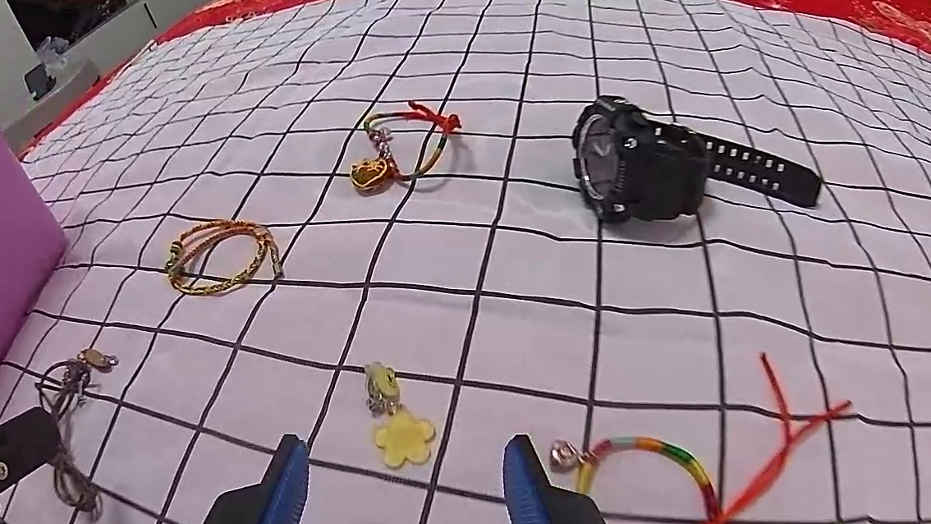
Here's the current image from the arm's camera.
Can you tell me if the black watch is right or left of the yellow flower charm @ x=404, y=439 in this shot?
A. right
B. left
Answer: A
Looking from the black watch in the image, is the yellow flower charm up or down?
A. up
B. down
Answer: B
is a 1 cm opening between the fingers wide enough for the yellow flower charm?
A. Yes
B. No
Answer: B
